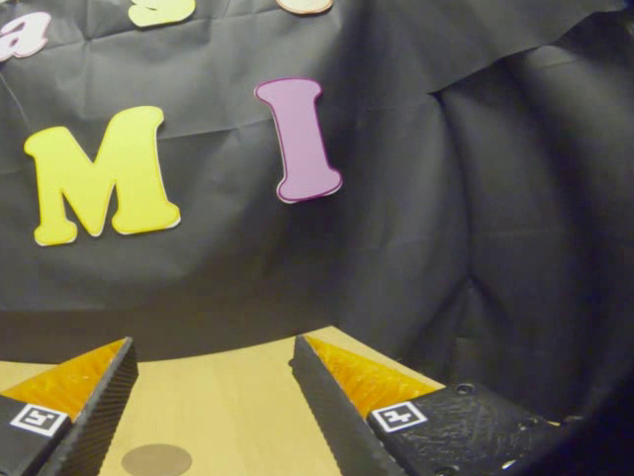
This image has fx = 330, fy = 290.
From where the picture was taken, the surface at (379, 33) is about 741 mm away.
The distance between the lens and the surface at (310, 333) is 773 mm.
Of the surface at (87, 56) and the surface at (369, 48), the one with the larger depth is the surface at (369, 48).
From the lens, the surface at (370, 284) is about 783 mm away.
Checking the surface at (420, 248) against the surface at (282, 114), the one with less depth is the surface at (282, 114).
